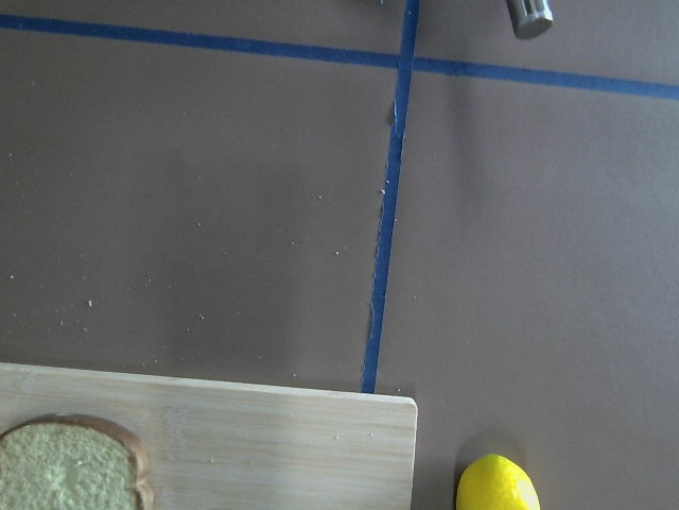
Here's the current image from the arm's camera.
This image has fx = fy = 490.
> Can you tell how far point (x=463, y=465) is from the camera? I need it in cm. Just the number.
36.0
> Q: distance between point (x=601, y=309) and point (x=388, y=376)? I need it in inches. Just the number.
6.4
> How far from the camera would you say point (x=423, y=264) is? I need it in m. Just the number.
0.361
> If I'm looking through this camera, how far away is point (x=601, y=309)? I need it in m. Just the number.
0.359
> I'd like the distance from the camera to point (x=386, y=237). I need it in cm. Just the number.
36.2
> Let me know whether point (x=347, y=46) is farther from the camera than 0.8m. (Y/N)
N
